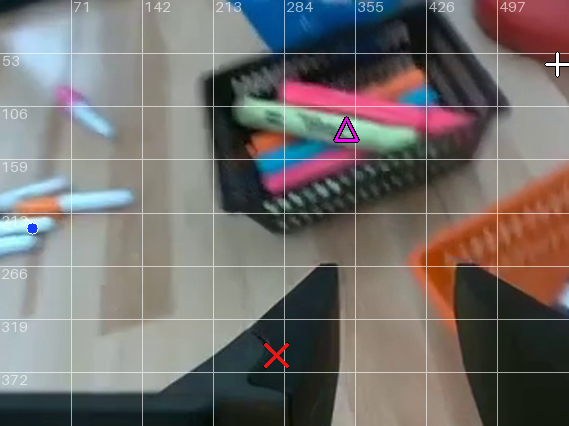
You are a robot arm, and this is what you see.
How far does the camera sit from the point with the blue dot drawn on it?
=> 367 millimeters
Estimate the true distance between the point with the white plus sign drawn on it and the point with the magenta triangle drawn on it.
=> 156 millimeters
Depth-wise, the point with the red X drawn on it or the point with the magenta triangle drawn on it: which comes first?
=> The point with the red X drawn on it
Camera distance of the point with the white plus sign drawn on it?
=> 318 millimeters
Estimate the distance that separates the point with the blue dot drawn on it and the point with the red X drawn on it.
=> 342 millimeters
